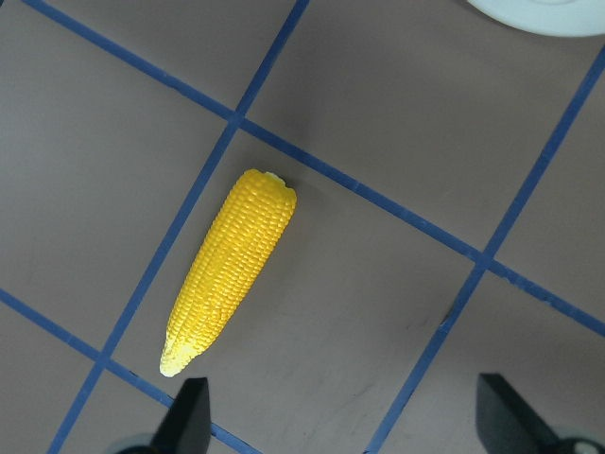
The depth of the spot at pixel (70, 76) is 15.0 inches.
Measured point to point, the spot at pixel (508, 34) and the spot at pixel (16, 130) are 16.8 inches apart.
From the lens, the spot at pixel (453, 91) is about 14.1 inches away.
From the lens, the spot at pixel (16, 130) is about 15.2 inches away.
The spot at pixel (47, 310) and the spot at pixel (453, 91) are 15.6 inches apart.
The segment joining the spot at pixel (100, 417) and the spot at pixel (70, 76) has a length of 11.8 inches.
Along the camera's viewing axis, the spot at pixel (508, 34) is 14.0 inches out.
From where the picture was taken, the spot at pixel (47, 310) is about 15.1 inches away.
